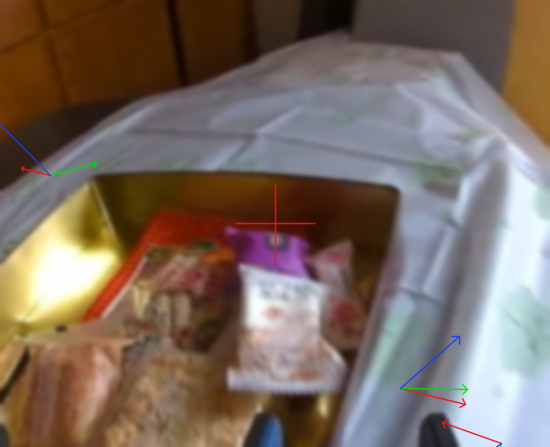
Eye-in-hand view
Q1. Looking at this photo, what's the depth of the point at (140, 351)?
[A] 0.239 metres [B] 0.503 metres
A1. [A]

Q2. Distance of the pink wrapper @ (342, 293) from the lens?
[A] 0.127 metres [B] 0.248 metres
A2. [B]

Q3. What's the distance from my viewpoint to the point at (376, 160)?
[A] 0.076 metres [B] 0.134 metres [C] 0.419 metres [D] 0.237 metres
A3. [C]

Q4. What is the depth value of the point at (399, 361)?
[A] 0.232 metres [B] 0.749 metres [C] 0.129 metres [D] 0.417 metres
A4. [A]

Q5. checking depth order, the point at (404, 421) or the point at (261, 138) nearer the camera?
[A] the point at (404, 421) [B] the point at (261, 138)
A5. [A]

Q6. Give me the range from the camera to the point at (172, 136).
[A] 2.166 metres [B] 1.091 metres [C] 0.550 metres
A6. [C]

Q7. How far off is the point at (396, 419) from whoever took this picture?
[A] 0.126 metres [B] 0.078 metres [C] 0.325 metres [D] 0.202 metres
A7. [D]

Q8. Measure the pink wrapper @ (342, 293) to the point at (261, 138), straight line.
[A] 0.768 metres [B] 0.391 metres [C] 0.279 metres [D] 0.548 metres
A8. [C]

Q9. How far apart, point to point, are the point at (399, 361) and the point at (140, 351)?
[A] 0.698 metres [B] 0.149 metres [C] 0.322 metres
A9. [B]

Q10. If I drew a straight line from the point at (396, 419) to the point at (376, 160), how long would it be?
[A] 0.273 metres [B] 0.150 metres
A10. [A]

